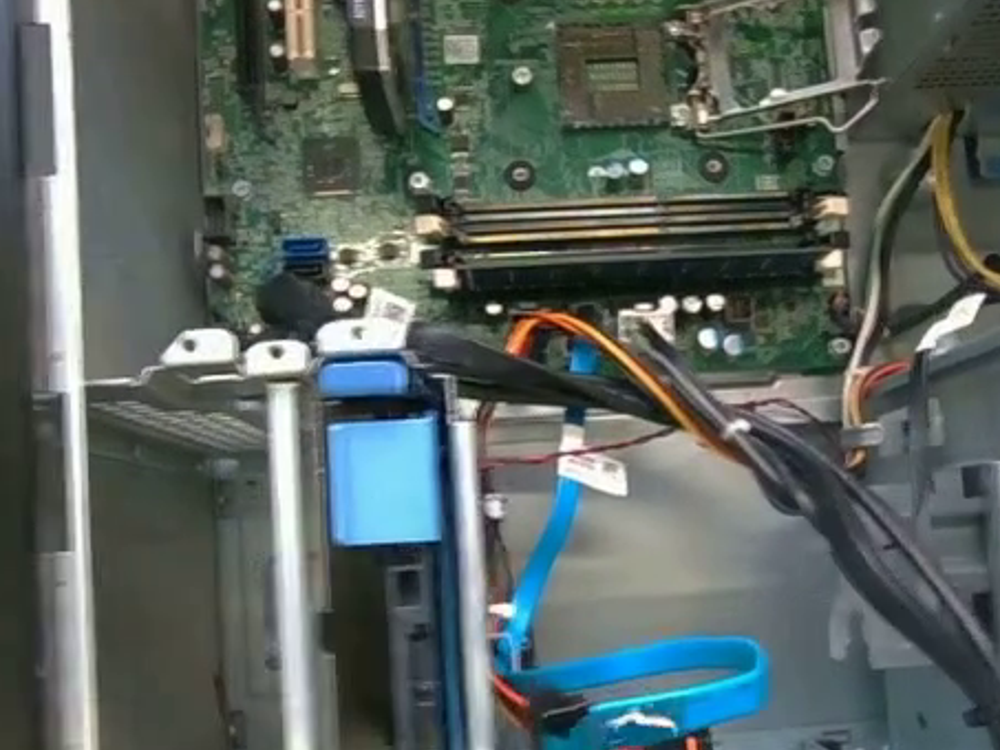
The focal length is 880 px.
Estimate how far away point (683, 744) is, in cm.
19.3
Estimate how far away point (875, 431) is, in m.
0.30
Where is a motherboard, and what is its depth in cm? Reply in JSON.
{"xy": [486, 137], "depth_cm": 33.5}
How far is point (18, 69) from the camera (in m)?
0.17
